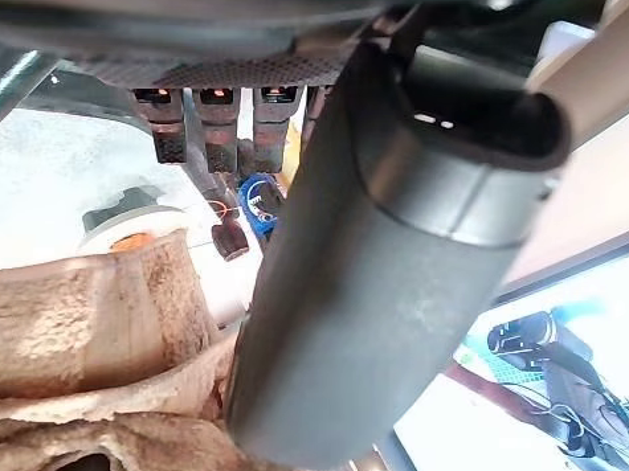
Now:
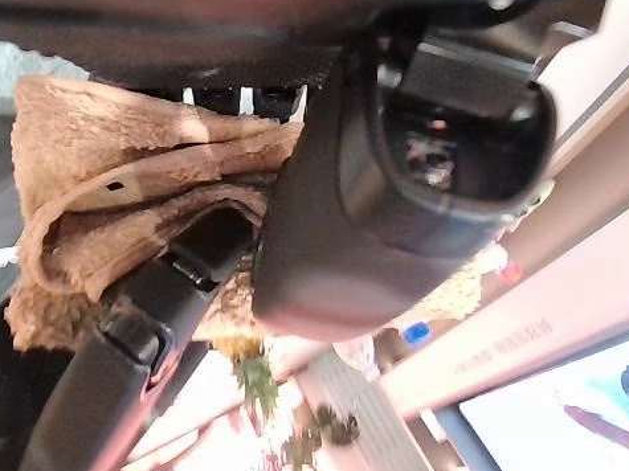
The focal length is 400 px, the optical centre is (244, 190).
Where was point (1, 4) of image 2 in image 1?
on the gripper
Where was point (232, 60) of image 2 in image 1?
on the gripper
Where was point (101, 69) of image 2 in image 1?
on the gripper
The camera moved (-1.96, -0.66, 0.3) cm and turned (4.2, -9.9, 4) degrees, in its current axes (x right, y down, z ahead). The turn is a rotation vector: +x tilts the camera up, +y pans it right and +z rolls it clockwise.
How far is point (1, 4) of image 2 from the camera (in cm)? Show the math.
Same point in image 1: it moves with the camera, so can't triangulate
Depth by eye ≈ 5.5 cm
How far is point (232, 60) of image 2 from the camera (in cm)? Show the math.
Same point in image 1: it moves with the camera, so can't triangulate
Depth by eye ≈ 7.0 cm
